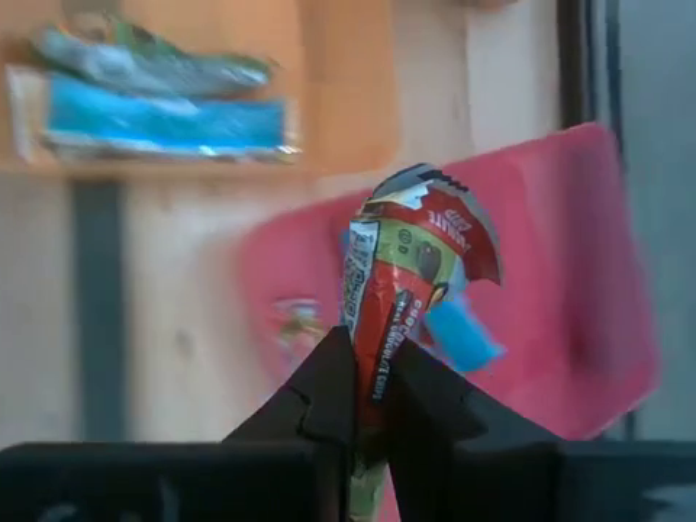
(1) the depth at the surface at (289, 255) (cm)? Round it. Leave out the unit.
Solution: 28
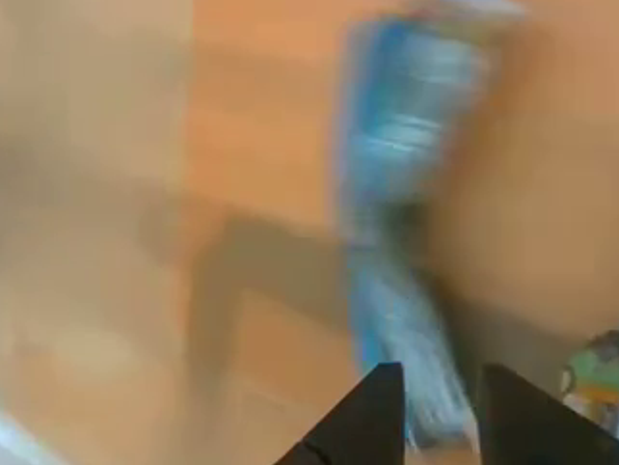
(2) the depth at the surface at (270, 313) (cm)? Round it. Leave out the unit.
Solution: 22
